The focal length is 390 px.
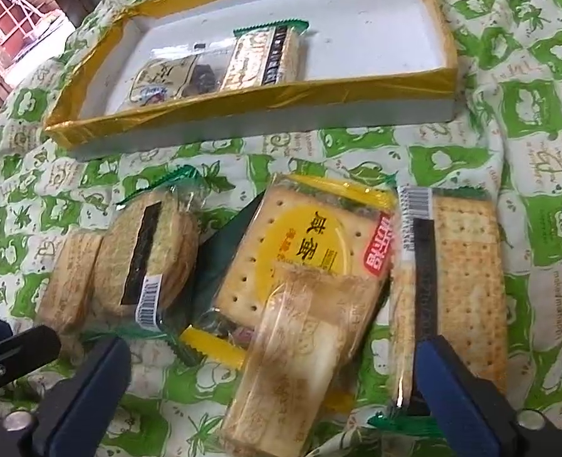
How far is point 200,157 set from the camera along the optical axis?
230 millimetres

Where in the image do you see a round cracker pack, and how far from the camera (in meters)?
(145, 258), 0.191 meters

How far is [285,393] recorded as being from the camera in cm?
14.7

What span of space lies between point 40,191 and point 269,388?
0.252m

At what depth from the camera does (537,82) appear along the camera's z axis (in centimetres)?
18.6

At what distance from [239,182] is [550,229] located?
17.2 cm

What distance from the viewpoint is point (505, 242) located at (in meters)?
0.161

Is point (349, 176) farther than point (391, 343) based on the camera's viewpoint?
Yes

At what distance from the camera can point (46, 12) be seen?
9.897 ft

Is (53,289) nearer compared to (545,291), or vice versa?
(545,291)

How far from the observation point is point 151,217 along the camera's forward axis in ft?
0.665

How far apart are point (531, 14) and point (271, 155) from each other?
0.216 metres

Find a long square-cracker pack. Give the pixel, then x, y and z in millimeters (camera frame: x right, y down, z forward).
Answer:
(454, 285), at (68, 22, 138)

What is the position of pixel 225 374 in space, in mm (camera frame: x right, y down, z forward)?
(-25, 67, 167)

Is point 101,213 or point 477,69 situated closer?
point 477,69

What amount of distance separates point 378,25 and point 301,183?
0.176m

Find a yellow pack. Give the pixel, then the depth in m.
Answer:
(305, 241), 0.175 m

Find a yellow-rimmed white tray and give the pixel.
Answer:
(250, 103)

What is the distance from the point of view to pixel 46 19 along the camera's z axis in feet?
9.450

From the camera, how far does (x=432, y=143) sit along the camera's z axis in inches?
8.13

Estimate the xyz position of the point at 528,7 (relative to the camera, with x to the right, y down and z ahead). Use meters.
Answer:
(0.181, -0.160, 0.203)
